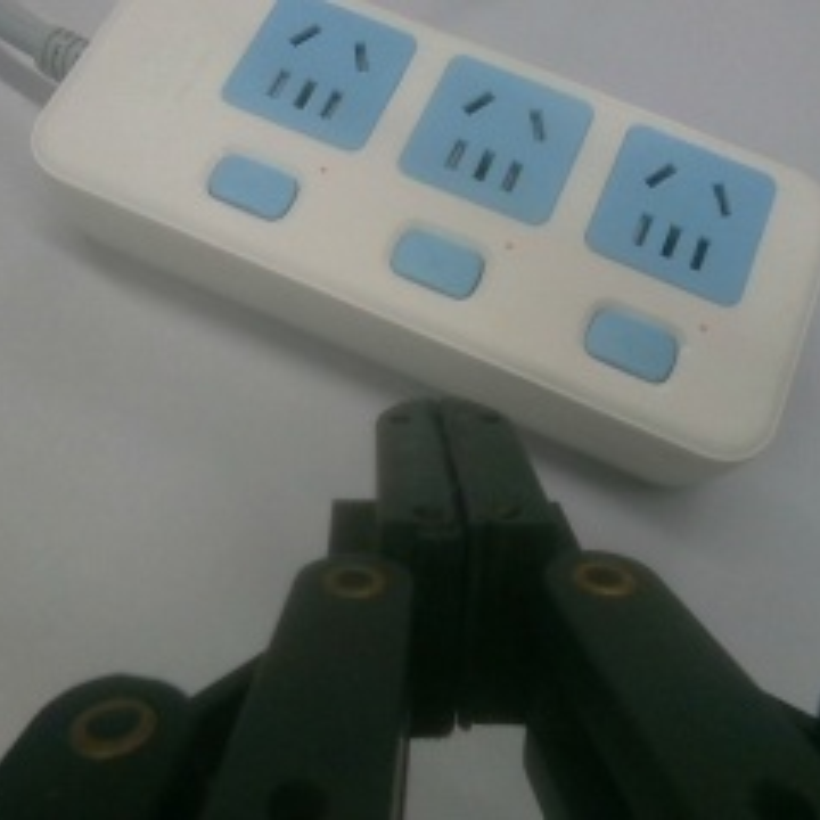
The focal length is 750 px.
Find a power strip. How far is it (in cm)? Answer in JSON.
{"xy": [514, 237], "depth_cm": 15.2}
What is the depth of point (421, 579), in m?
0.08
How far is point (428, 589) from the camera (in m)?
0.08
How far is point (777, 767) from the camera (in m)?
0.05
